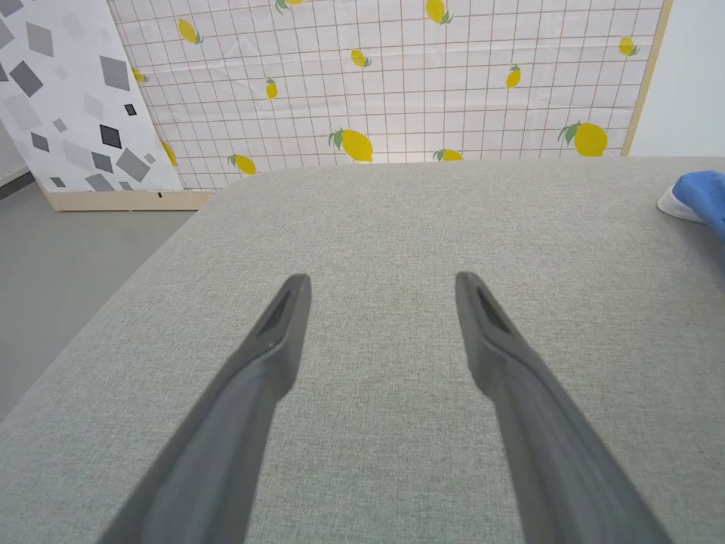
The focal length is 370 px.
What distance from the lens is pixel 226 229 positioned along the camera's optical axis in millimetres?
398

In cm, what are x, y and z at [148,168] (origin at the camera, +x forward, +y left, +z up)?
(112.6, 66.1, 32.0)

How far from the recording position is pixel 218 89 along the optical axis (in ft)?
3.074

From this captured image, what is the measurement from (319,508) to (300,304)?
14.3 centimetres

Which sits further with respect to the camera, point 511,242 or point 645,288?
point 511,242

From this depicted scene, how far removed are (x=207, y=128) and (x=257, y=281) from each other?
0.874 metres

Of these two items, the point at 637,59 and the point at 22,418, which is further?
the point at 637,59

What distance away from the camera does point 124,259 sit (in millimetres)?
1053

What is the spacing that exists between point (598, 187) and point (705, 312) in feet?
0.585

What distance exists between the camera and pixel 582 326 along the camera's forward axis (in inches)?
9.32

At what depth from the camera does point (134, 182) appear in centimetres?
117.0

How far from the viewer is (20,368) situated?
0.786 m

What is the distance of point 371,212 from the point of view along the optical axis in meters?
0.374

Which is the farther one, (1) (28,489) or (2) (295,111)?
(2) (295,111)

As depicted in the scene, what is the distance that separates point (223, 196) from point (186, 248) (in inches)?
4.98

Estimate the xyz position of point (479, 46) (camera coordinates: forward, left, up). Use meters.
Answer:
(0.790, -0.260, 0.504)

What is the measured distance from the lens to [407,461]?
196 mm
